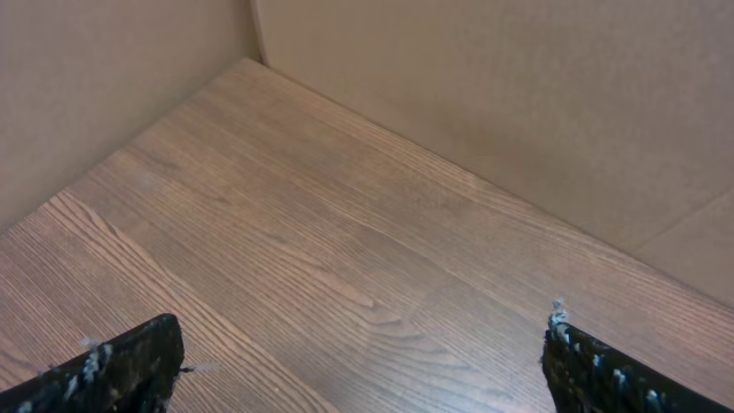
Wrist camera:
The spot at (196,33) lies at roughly 625 millimetres from the camera.
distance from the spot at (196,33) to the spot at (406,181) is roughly 435 millimetres
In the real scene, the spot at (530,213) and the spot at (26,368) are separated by 658 millimetres, point to point.
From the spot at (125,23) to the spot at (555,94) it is 579 millimetres.
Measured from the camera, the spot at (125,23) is 521 millimetres away.
